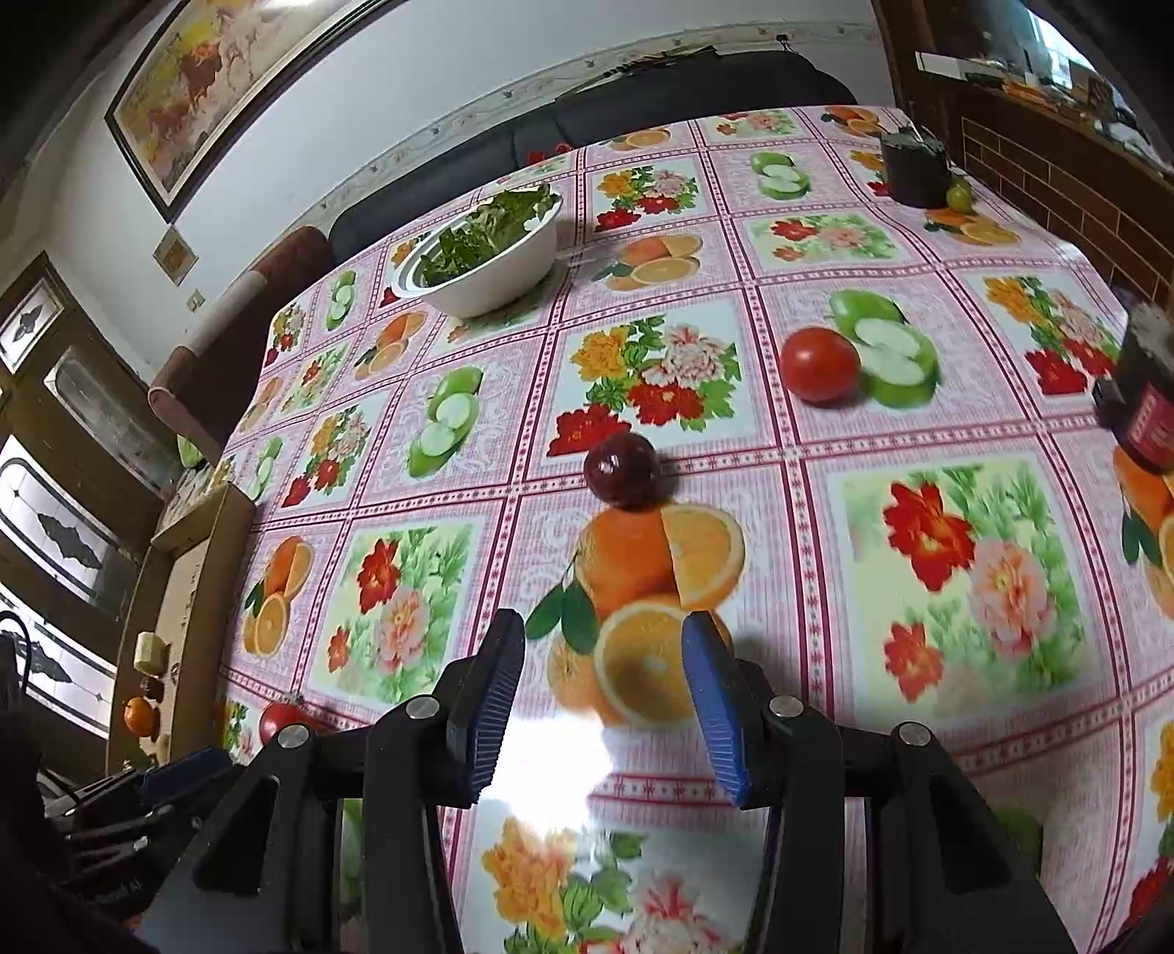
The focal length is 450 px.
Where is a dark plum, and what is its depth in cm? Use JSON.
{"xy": [622, 470], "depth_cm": 16.8}
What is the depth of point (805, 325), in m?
0.199
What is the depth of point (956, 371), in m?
0.153
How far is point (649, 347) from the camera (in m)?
0.229
